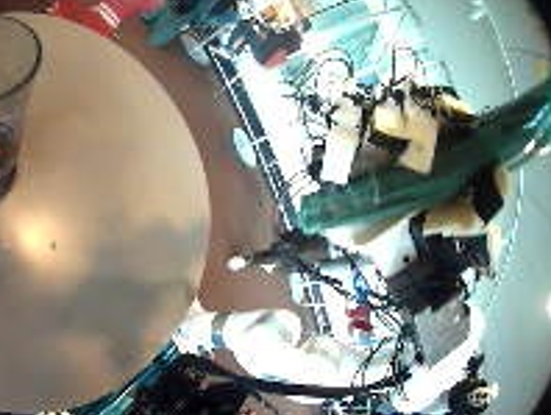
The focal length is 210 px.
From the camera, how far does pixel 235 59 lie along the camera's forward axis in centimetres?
278.6

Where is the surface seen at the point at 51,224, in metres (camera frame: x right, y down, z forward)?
(-0.361, 0.028, 0.213)

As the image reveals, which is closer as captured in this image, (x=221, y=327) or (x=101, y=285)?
(x=101, y=285)

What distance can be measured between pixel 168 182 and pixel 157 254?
20.1cm

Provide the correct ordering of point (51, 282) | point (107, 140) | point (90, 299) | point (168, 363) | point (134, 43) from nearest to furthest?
point (51, 282) < point (90, 299) < point (107, 140) < point (168, 363) < point (134, 43)

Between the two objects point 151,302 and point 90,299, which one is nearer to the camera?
point 90,299

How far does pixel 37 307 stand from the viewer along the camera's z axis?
156mm

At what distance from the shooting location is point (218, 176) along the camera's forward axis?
81.89 inches

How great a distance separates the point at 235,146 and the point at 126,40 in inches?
70.07

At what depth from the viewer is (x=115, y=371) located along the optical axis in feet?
0.775

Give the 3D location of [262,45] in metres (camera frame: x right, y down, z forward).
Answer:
(-0.043, -2.077, 2.295)

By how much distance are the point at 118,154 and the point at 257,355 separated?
0.504m

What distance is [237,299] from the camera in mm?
1819

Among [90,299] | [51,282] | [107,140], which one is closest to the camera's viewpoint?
[51,282]

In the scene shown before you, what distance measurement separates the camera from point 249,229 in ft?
7.801

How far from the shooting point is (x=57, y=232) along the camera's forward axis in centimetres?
21.9

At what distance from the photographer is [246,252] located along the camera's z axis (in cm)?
217.6

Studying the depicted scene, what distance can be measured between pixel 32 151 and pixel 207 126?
7.061 ft

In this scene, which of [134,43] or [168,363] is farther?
[134,43]

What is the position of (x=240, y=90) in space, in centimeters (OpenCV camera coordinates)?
(-44.3, -175.5, 284.8)

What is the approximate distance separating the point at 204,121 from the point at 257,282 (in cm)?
190.4

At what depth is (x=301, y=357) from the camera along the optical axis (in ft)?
0.989

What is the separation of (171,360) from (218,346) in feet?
0.488
